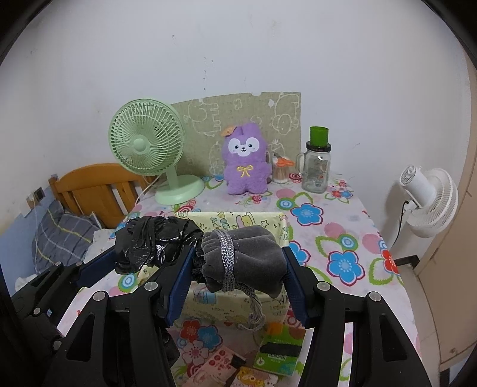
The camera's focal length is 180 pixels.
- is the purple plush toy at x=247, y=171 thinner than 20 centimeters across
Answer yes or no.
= yes
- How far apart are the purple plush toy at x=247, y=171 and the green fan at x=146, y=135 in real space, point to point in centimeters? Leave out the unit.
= 28.6
